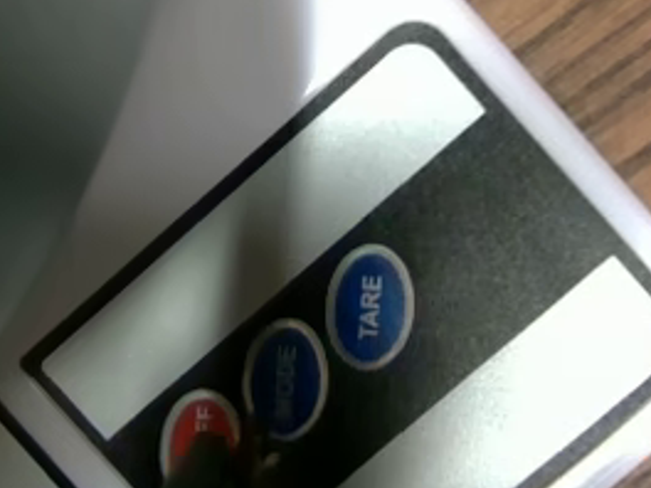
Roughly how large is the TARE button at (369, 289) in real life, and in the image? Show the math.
True span ≈ 1.6 cm
Endpoints: (369, 245), (369, 370)
Span in the image = 370 − 245 = 125 px
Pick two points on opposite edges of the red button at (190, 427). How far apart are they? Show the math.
True span ≈ 1.0 cm
Endpoints: (160, 441), (233, 410)
Span in the image = √((233 − 160)² + (441 − 410)²) = 79 px
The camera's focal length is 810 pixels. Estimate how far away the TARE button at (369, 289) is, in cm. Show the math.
Distance from the camera = focal length × true span / span in the image = 810 × 1.6 / 125 = 10.4 cm
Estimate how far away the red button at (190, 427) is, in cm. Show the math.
Distance from the camera = focal length × true span / span in the image = 810 × 1.0 / 79 = 10.3 cm
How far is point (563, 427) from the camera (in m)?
0.100
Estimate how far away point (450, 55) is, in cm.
9.9
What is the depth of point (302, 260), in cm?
10.1
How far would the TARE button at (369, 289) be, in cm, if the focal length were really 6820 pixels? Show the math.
Distance from the camera = focal length × true span / span in the image = 6820 × 1.6 / 125 = 87.3 cm
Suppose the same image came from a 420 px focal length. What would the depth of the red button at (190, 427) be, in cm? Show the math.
Distance from the camera = focal length × true span / span in the image = 420 × 1.0 / 79 = 5.3 cm
